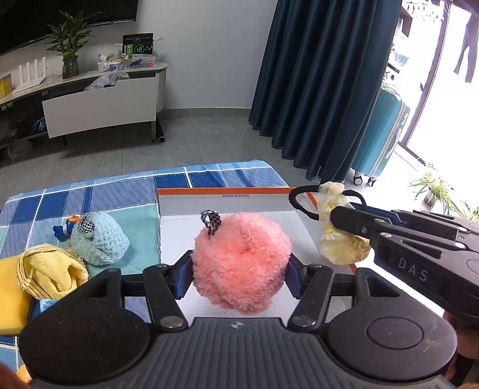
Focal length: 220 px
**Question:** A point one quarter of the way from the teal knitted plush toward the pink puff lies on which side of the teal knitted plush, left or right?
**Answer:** Right

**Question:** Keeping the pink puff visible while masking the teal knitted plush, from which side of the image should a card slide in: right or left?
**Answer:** Left

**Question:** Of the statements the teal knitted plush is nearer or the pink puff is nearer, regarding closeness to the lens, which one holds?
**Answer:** The pink puff is nearer

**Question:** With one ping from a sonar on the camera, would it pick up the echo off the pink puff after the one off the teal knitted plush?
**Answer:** No

